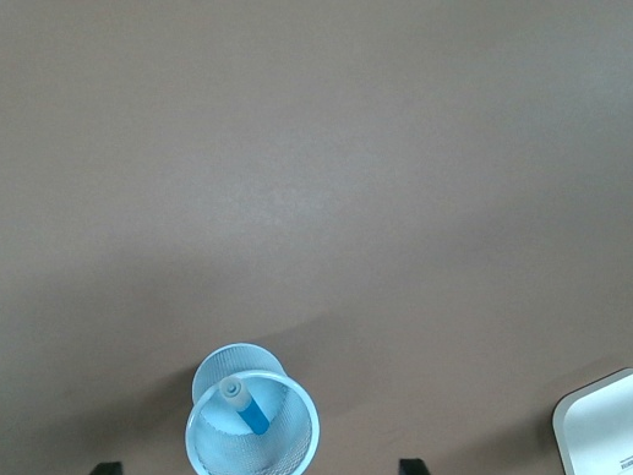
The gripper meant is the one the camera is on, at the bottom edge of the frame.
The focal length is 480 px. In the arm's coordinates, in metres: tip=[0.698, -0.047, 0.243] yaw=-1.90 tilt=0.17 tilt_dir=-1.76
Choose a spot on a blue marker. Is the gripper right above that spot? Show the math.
Blue marker: pixel (234, 391)
Going straight down, the gripper lands at: (229, 340)
Offset right in the picture ~ -0.002 m
Offset up in the picture ~ -0.011 m
Picture right, in the arm's axes = (cos(yaw), sin(yaw)) = (cos(-1.90), sin(-1.90)) = (-0.323, -0.946)
Picture up, in the arm's axes = (-sin(yaw), cos(yaw)) = (0.946, -0.323)
Move = offset right * picture right + offset up * picture up = -0.002 * (-0.323, -0.946) + (-0.011) * (0.946, -0.323) = (-0.010, 0.005) m
New position = tip + move = (0.698, -0.047) + (-0.010, 0.005) = (0.688, -0.042) m
Distance to move = sqrt((-0.010)**2 + 0.005**2) = 0.011 m
Lined up (within 0.02 m)? 0.011 < 0.02, so yes
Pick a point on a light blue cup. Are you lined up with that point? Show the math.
Light blue cup: pixel (250, 443)
Going straight down, the gripper lands at: (229, 340)
Offset right in the picture ~ 0.014 m
Offset up in the picture ~ -0.084 m
Picture right, in the arm's axes = (cos(yaw), sin(yaw)) = (cos(-1.90), sin(-1.90)) = (-0.323, -0.946)
Picture up, in the arm's axes = (-sin(yaw), cos(yaw)) = (0.946, -0.323)
Move = offset right * picture right + offset up * picture up = 0.014 * (-0.323, -0.946) + (-0.084) * (0.946, -0.323) = (-0.084, 0.014) m
New position = tip + move = (0.698, -0.047) + (-0.084, 0.014) = (0.614, -0.033) m
Distance to move = sqrt((-0.084)**2 + 0.014**2) = 0.085 m
Lined up (within 0.02 m)? 0.085 >= 0.02, so no
